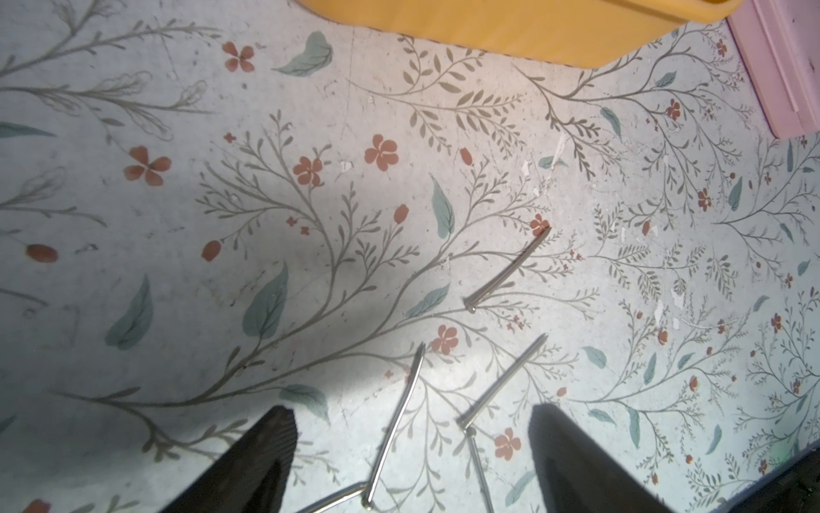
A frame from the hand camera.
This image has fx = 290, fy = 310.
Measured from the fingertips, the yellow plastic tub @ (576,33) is 7.2 inches away.
